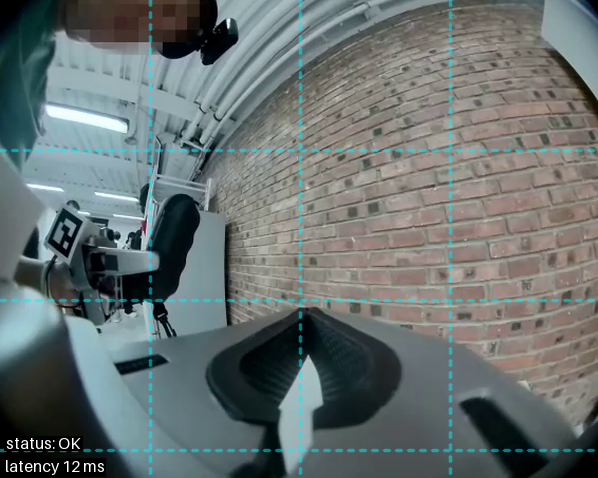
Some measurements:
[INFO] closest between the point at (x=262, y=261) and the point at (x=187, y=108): the point at (x=262, y=261)
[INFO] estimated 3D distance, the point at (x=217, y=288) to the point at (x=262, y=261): 19.6 inches
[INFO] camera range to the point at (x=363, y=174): 21.2 inches
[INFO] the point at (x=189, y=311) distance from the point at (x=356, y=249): 45.2 inches
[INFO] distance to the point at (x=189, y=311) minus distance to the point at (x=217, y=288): -6.7 inches
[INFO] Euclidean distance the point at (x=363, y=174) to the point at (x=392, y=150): 5.4 inches
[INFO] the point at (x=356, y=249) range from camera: 21.7 inches
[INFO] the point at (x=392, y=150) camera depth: 18.2 inches
